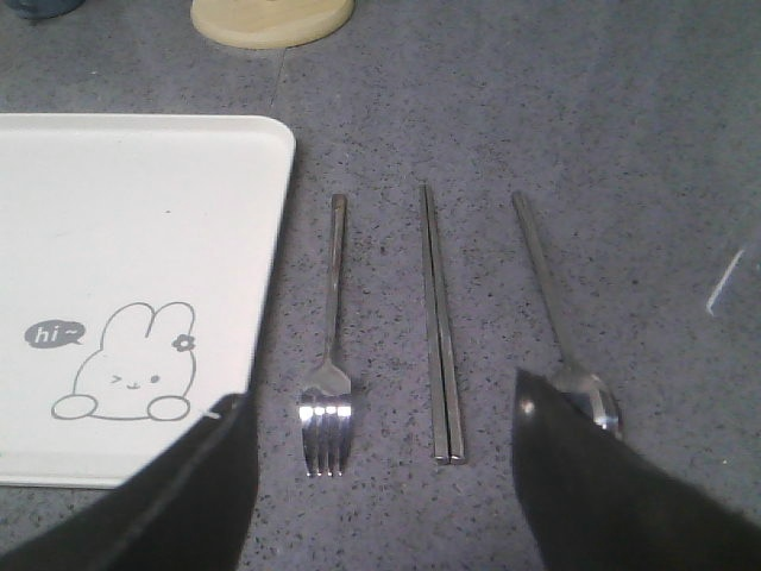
Pushing the fork at pixel (x=326, y=397) in a straight line until it touches the slim silver utensil handle at pixel (x=521, y=202): which way does the fork at pixel (x=326, y=397) travel in the camera's view, left or right?
right
From the middle of the image, which direction, right or left, should a sideways sweep go so that it meets the white plate at pixel (x=140, y=219) on its way to the border?
left
Suppose the slim silver utensil handle at pixel (x=521, y=202) is moved to where the fork at pixel (x=326, y=397) now sits. Which way does it go in the image, left or right?
left
